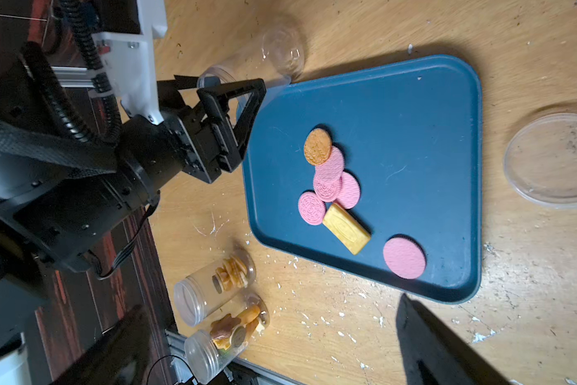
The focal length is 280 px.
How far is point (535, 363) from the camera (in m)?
0.24
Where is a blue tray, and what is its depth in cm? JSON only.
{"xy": [402, 118], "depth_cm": 27.5}
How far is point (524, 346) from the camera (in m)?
0.24
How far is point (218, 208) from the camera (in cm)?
52.6
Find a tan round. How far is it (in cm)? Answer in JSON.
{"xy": [319, 140], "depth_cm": 33.5}
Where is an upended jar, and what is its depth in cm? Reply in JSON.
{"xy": [212, 285], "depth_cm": 43.7}
